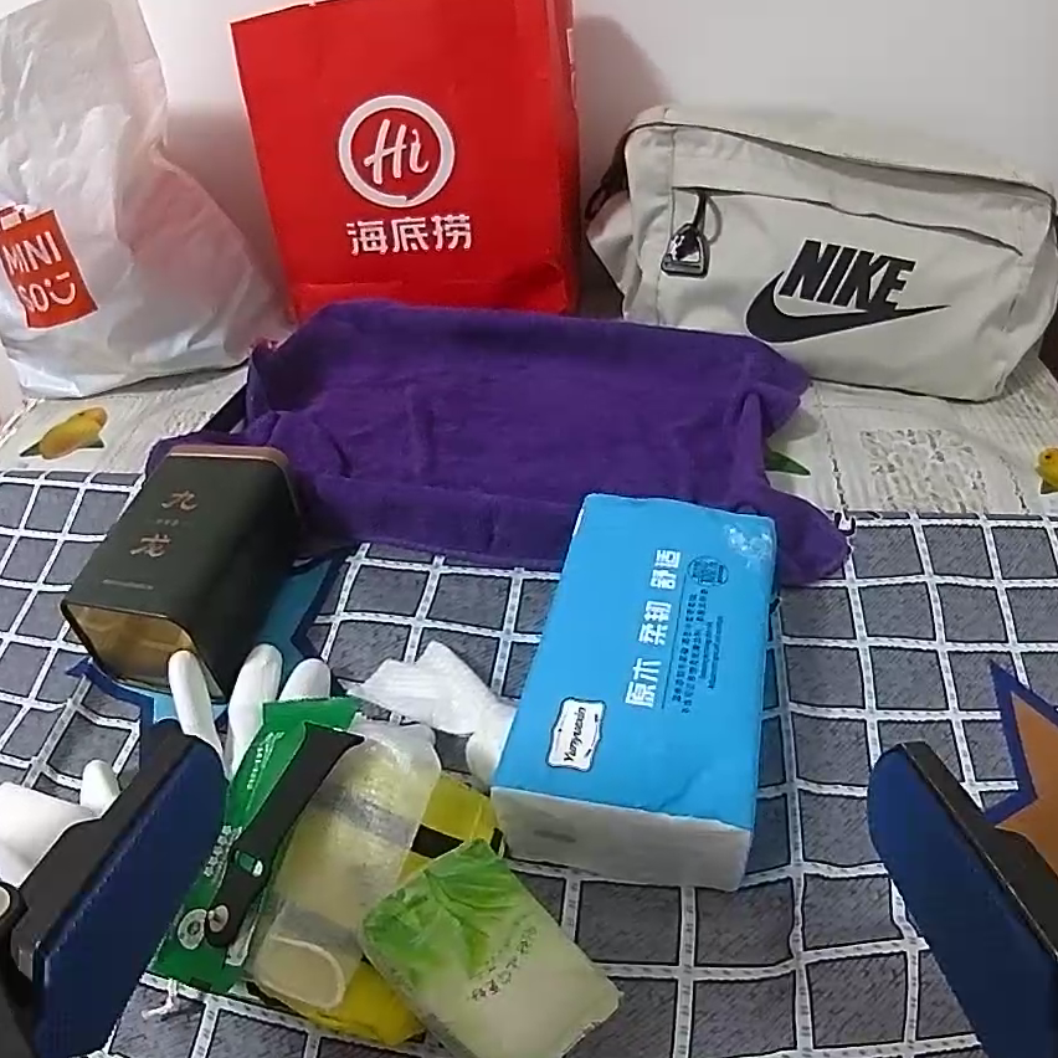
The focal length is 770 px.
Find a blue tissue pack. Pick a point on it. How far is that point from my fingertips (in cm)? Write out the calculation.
Where the fingertips would meet: at (550, 734), depth ≈ 12.9 cm
Blue tissue pack: at (628, 758), depth ≈ 24.3 cm
Forward = object depth - fingertip depth = 24.3 - 12.9 = 11.4 cm
Right of the fingertips ≈ 2.7 cm
Down from the fingertips ≈ 4.0 cm
Distance = √(forward² + right² + down²) = √(11.4² + 2.7² + 4.0²) = 12.4 cm
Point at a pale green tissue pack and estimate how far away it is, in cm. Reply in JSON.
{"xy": [463, 943], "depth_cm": 21.3}
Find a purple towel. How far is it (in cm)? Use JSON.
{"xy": [421, 427], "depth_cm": 48.0}
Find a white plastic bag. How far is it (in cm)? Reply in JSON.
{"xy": [111, 271], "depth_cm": 46.8}
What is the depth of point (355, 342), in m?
0.559
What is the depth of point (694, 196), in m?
0.495
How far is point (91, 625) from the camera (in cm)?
31.3
